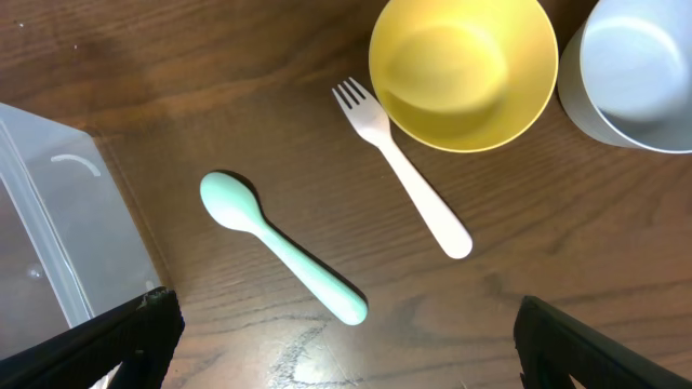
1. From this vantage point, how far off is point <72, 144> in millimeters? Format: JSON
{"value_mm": 254}
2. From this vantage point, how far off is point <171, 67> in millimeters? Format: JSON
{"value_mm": 268}
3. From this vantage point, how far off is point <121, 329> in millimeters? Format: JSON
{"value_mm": 73}
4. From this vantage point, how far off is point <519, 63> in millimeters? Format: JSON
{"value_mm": 247}
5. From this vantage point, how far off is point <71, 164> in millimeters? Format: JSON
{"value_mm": 238}
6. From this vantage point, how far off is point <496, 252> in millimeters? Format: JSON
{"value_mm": 264}
